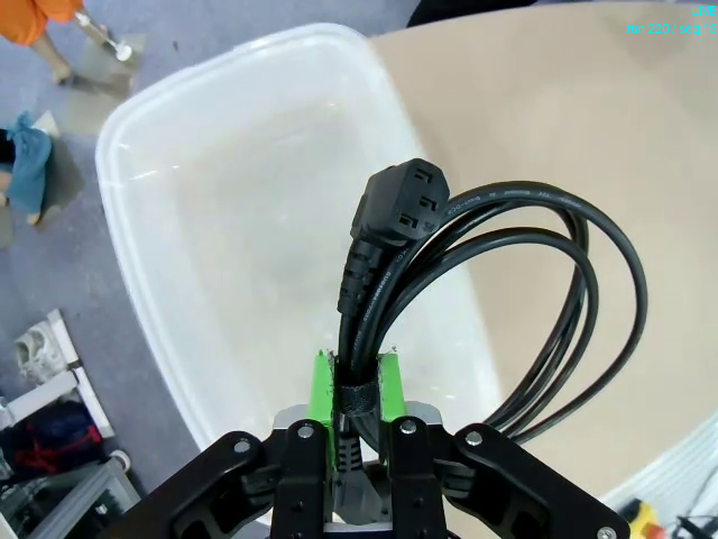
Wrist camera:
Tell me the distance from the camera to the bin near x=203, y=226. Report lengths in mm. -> 352 mm
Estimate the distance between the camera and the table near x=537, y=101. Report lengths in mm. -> 370 mm
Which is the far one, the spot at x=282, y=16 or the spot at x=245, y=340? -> the spot at x=282, y=16
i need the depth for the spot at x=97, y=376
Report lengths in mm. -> 1244 mm
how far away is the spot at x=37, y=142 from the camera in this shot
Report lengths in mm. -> 1093 mm
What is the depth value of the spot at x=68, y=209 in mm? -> 1198 mm
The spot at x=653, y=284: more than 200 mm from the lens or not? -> yes
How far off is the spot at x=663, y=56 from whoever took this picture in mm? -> 374 mm
